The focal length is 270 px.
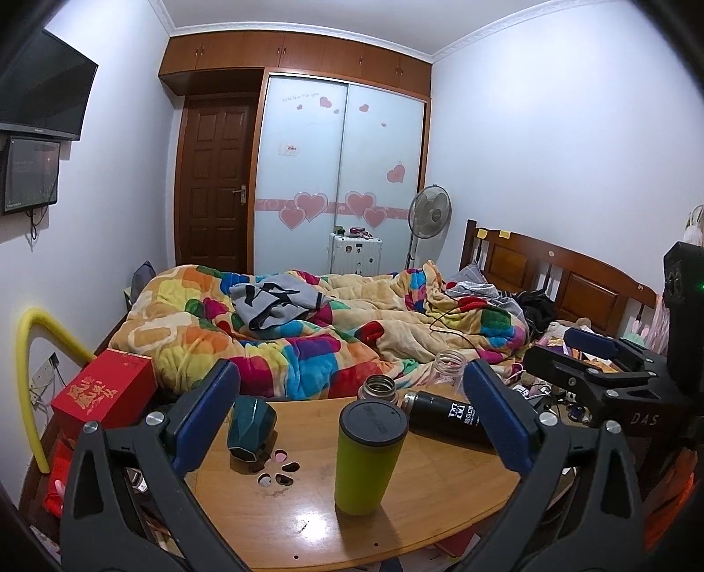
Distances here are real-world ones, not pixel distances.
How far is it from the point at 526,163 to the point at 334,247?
4.808 feet

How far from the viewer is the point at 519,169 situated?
1.342 metres

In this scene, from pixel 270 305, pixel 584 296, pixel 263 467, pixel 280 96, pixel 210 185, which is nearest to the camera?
pixel 263 467

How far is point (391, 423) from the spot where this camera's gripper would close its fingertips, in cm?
14.0

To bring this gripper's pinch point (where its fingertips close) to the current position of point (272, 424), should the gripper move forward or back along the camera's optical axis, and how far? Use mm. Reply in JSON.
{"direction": "forward", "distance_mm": 243}

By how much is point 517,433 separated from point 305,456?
0.382 m

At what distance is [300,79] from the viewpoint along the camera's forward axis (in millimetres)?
1815

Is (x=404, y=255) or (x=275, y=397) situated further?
(x=404, y=255)

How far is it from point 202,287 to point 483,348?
45.24 inches

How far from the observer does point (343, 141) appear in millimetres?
2105

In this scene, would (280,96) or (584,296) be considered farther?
(280,96)

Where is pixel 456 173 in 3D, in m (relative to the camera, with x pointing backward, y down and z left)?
(-1.946, -0.895, -0.838)

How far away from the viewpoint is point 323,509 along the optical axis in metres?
0.267

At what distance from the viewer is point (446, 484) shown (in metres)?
0.311

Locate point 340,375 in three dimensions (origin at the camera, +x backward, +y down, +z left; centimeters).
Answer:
(-69.0, 24.0, 3.3)

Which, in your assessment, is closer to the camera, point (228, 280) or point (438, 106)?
point (228, 280)

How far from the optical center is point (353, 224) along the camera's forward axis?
7.795 feet

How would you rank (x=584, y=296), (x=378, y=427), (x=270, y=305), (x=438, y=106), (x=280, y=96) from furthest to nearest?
(x=438, y=106), (x=280, y=96), (x=584, y=296), (x=270, y=305), (x=378, y=427)

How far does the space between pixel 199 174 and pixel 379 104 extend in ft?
6.282

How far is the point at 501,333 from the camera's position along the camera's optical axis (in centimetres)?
88.9

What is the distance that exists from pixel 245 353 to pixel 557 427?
691 mm

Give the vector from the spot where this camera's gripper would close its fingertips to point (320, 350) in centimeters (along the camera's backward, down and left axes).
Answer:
(-59.3, 14.7, 8.6)

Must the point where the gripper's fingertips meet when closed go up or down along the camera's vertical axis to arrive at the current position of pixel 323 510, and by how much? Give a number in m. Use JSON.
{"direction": "down", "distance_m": 0.266}

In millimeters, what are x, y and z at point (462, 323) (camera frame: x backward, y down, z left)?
(-972, 150, -419)

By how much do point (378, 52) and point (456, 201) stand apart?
1.642 metres

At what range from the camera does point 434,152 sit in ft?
7.223

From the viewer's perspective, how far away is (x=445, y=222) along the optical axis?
203.6 cm
